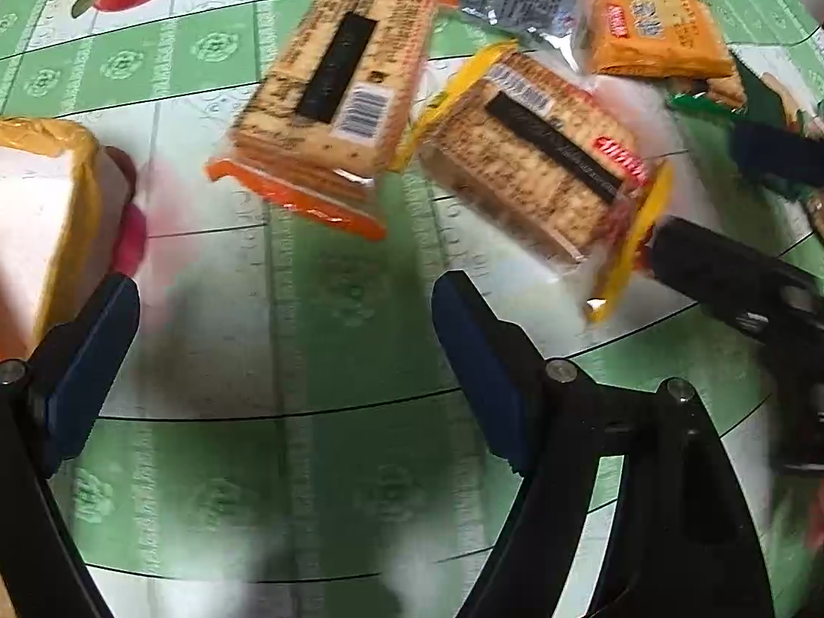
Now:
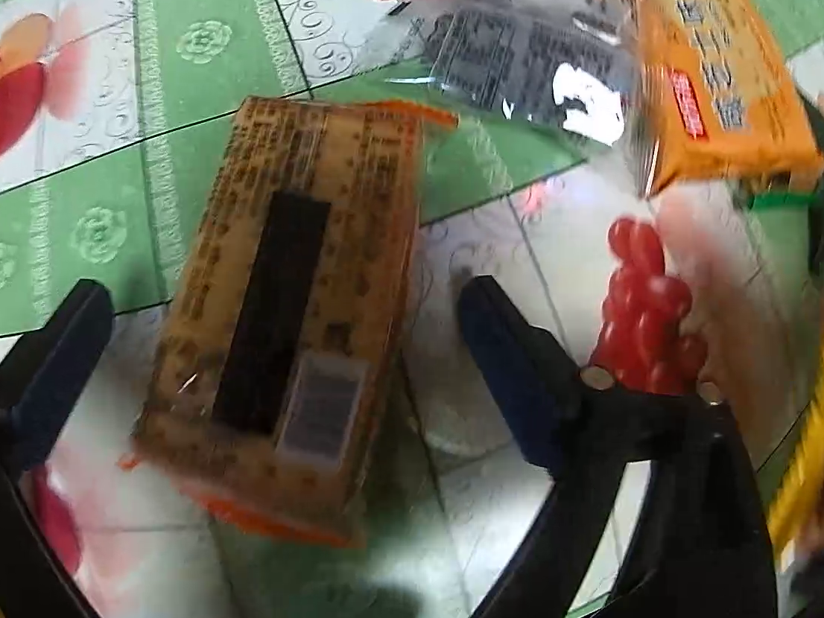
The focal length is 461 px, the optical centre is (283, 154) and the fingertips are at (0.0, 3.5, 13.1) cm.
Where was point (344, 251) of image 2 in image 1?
[384, 42]
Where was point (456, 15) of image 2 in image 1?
out of view
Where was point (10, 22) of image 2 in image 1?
out of view
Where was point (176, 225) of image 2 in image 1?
[273, 43]
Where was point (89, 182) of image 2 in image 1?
[210, 20]
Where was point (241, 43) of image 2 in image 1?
out of view
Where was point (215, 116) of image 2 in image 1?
out of view
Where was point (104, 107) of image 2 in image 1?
out of view
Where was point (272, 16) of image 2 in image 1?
out of view
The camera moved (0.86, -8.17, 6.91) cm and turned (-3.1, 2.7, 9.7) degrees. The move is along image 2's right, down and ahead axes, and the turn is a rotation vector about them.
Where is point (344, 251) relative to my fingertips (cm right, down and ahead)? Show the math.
Same point in image 1: (384, 42)
Lens distortion: small
Corrected for the turn = (384, 42) rotated by (3.1, -2.7, -9.7) degrees = (340, 3)
Disparity in y = 3 - 251 = -248 px
Pixels from centre = 3 - 154 = -151 px
Depth = (focal length * move down - pixels from centre * move ahead) / disparity = (461 * (-8.17) - (-151) * 6.91) / (-248) = (-3766.37 - (-1043.41)) / (-248) = -2722.96 / (-248) = 11.0 cm
Right of the camera = (x - centre x) * depth / focal length = (344 - 283) * 11.0 / 461 = 1.5 cm
Down from the camera = (y - centre y) * depth / focal length = (251 - 154) * 11.0 / 461 = 2.3 cm
Offset = (right, down, depth) - fingertips = (1.5, 2.3, 11.0) - (0.0, 3.5, 13.1) = (1.5, -1.2, -2.1) cm
If I closed now, would that point be between the fingertips? maybe
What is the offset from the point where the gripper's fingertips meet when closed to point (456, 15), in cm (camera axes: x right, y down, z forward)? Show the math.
Same point in image 1: out of view, so can't triangulate
Estimated depth ~ 13.7 cm
Right of the camera ~ 5.6 cm
Down from the camera ~ -4.5 cm
Offset = (right, down, depth) - fingertips = (5.6, -4.5, 13.7) - (0.0, 3.5, 13.1) = (5.6, -8.0, 0.6) cm
If I closed now, would that point be between the fingertips? no
